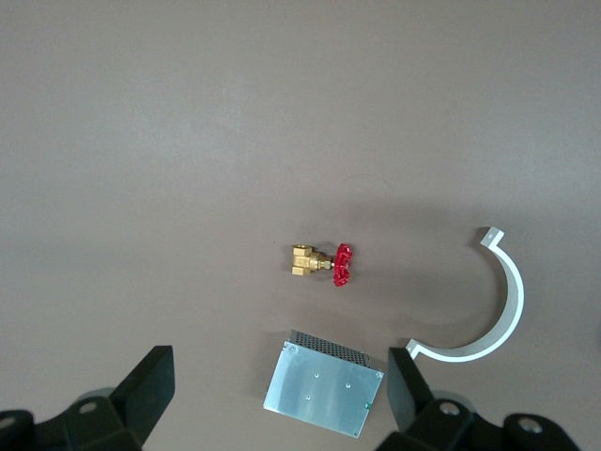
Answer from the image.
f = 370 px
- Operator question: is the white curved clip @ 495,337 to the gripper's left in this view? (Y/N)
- N
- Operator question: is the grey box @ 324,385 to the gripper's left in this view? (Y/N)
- N
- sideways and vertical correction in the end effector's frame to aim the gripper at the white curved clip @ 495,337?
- right by 25.2 centimeters, then down by 10.0 centimeters
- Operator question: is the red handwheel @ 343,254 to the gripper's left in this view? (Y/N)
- N
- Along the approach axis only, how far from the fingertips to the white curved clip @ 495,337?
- about 28.6 centimeters
